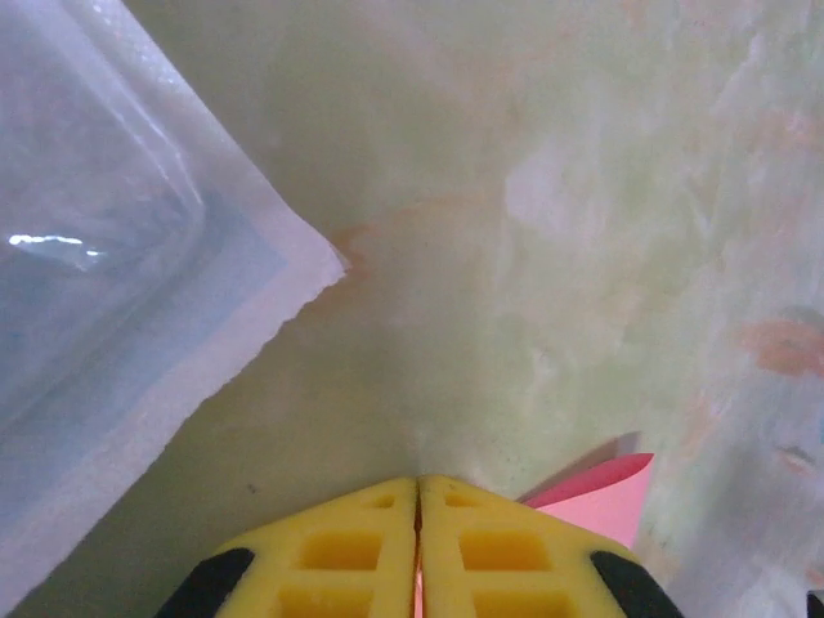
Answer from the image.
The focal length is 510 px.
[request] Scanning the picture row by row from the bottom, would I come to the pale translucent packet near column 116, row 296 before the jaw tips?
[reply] no
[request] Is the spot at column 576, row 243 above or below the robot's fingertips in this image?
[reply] above
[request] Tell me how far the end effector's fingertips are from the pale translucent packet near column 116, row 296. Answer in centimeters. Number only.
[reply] 6.2
